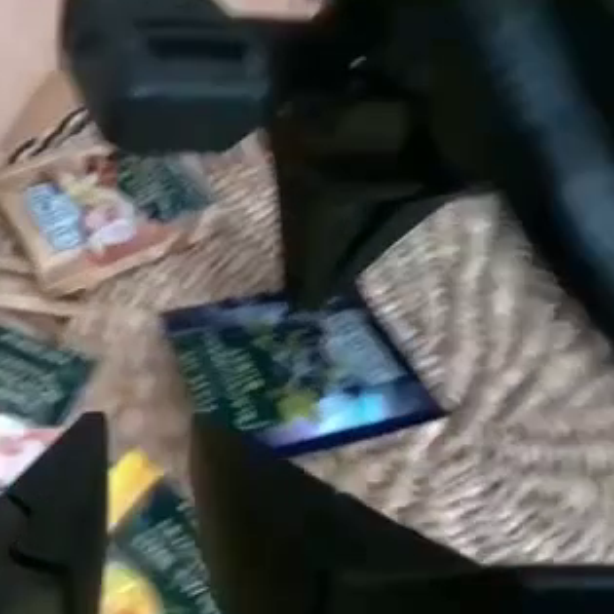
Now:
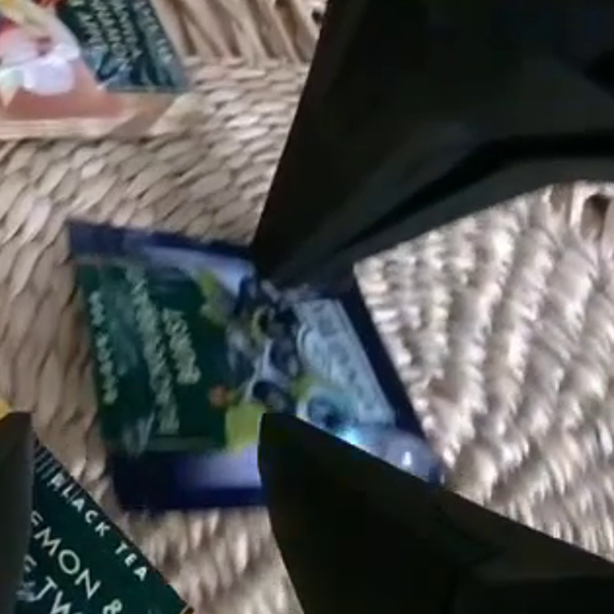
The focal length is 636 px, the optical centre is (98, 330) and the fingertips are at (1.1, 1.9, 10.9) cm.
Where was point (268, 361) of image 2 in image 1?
[306, 363]
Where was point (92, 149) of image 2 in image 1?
[159, 265]
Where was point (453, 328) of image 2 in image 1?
[447, 301]
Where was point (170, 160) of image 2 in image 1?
[210, 254]
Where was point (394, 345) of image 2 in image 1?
[399, 327]
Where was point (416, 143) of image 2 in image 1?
[331, 220]
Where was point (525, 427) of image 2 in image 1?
[518, 359]
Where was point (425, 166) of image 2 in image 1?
[345, 228]
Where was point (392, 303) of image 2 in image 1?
[395, 297]
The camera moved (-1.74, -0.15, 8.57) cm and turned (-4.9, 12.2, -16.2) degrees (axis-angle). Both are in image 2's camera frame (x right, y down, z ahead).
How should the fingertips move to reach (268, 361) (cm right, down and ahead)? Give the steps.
Same point in image 1: (306, 363)
Lens distortion: small
With the camera's turn undone = (306, 363) rotated by (4.9, -12.2, 16.2) degrees = (156, 344)
Disparity in x = 156 - 268 = -112 px
Pixels from centre = 156 - 98 = 58 px
Depth = (focal length * move right - pixels from centre * move ahead) / disparity = (636 * (-1.74) - 58 * 8.57) / (-112) = (-1106.64 - 497.06) / (-112) = -1603.7 / (-112) = 14.3 cm
Right of the camera = (x - centre x) * depth / focal length = (268 - 98) * 14.3 / 636 = 3.8 cm
Down from the camera = (y - centre y) * depth / focal length = (361 - 330) * 14.3 / 636 = 0.7 cm
Offset = (right, down, depth) - fingertips = (3.8, 0.7, 14.3) - (1.1, 1.9, 10.9) = (2.7, -1.2, 3.4) cm
Would the fingertips close on that exact spot? no
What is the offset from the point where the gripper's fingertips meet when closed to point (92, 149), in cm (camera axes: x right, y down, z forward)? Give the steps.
Same point in image 1: (159, 265)
Lens distortion: small
With the camera's turn undone = (159, 265) rotated by (4.9, -12.2, 16.2) degrees = (48, 211)
Disparity in y = 211 - 149 = 62 px
Pixels from centre = 211 - 330 = -119 px
Depth = (focal length * move down - pixels from centre * move ahead) / disparity = (636 * (-0.15) - (-119) * 8.57) / 62 = (-95.4 - (-1019.83)) / 62 = 924.43 / 62 = 14.9 cm
Right of the camera = (x - centre x) * depth / focal length = (92 - 98) * 14.9 / 636 = -0.1 cm
Down from the camera = (y - centre y) * depth / focal length = (149 - 330) * 14.9 / 636 = -4.2 cm
Offset = (right, down, depth) - fingertips = (-0.1, -4.2, 14.9) - (1.1, 1.9, 10.9) = (-1.2, -6.1, 4.0) cm
Would the fingertips close on that exact spot? no
